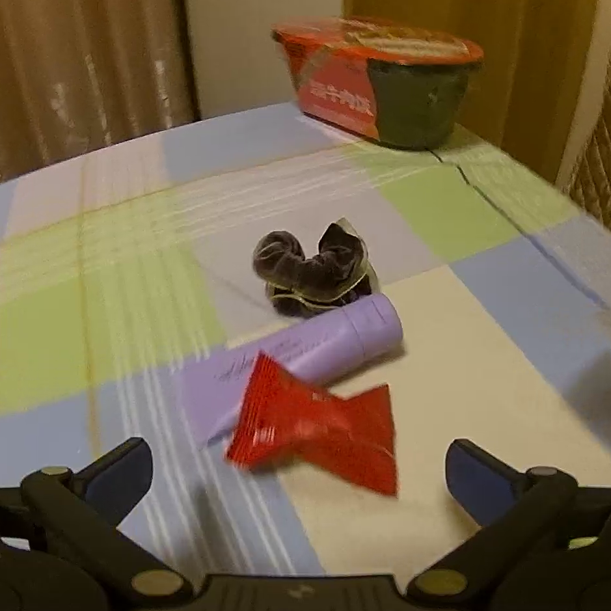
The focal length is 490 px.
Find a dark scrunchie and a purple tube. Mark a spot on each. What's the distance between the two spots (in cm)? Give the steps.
Dark scrunchie: at (313, 273), depth ≈ 24.5 cm
Purple tube: at (310, 354), depth ≈ 21.7 cm
Difference in the image plane ≈ 4.0 cm
Depth difference = 24.5 - 21.7 = 2.8 cm
Total distance = sqrt(difference in the image plane^2 + depth difference^2) = sqrt(4.0^2 + 2.8^2) = 4.9 cm
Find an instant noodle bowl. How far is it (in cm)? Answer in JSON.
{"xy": [381, 81], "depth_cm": 33.7}
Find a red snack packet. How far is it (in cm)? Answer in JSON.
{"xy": [316, 433], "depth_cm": 18.6}
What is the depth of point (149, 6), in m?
1.00
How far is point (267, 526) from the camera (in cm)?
18.6
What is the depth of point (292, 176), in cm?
36.9
